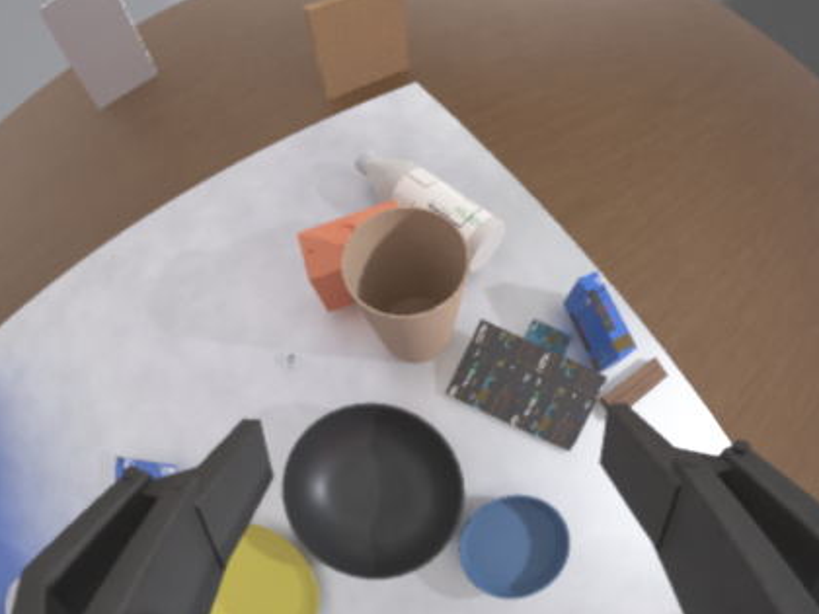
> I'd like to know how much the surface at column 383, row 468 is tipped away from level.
0°.
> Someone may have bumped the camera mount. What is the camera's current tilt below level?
66°.
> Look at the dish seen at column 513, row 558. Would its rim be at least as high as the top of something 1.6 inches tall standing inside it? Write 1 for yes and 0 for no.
0
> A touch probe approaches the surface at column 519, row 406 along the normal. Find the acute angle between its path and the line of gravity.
19°.
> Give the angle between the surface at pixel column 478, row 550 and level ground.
1°.
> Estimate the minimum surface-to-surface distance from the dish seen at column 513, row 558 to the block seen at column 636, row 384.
4.4 inches.
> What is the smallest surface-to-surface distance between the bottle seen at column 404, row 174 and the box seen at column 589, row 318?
3.9 inches.
